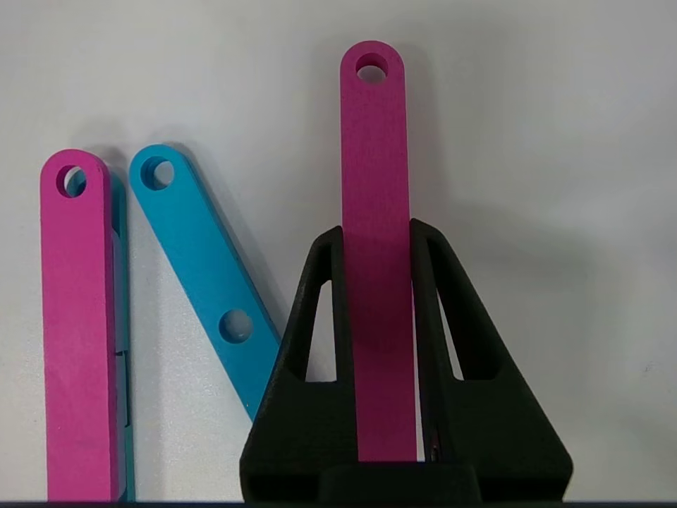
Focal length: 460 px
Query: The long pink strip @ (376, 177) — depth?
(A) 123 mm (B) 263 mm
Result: (A)
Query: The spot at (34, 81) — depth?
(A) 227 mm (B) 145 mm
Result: (B)
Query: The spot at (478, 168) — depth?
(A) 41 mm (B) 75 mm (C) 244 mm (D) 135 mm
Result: (D)
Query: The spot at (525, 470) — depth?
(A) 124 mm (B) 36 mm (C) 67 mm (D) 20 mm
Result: (C)
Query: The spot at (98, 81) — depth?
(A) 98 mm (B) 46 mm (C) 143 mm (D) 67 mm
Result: (C)
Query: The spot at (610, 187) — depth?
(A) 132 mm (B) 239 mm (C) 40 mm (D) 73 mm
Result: (A)
